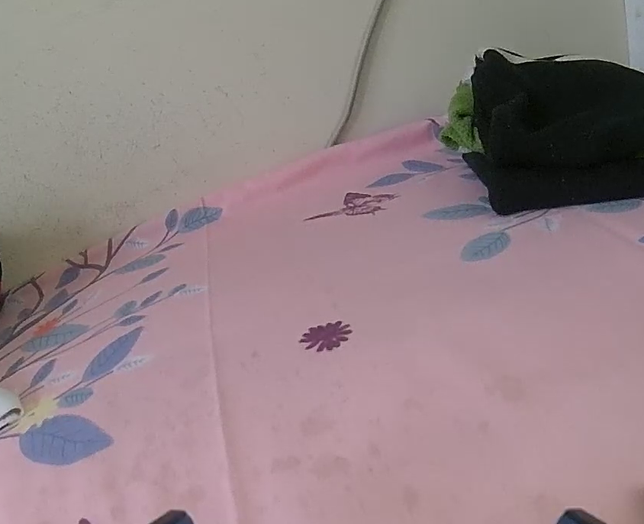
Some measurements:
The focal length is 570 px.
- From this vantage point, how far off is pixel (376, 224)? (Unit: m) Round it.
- ~0.40m
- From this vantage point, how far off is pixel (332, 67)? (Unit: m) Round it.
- ~0.53m
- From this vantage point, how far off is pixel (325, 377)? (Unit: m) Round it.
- ~0.25m
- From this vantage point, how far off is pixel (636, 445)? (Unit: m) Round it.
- ~0.17m
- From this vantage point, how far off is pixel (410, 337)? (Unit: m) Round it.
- ~0.26m
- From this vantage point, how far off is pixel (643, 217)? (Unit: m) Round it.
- ~0.32m
